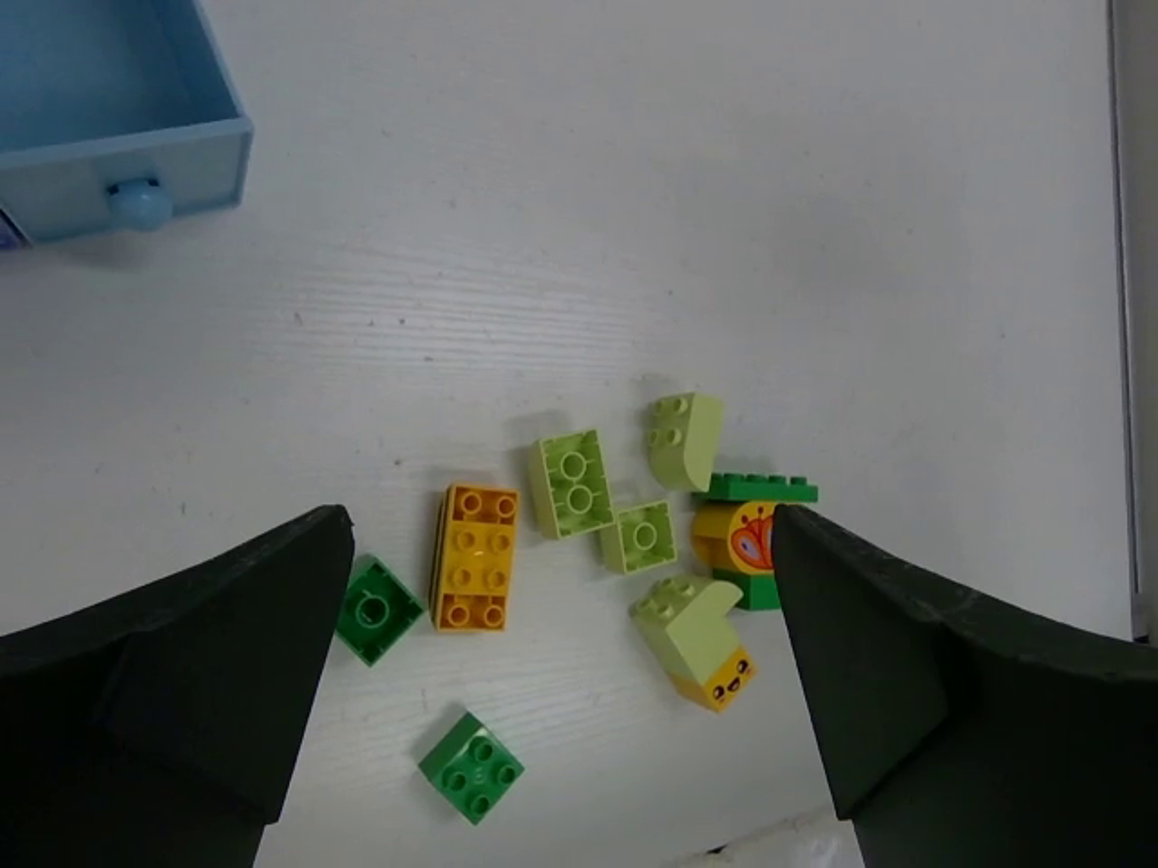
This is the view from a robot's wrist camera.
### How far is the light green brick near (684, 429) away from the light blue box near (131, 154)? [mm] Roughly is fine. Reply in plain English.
248 millimeters

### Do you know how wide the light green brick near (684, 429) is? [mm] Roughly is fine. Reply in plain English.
Maybe 38 millimeters.

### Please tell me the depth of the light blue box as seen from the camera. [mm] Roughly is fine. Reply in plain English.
That's 208 millimeters.

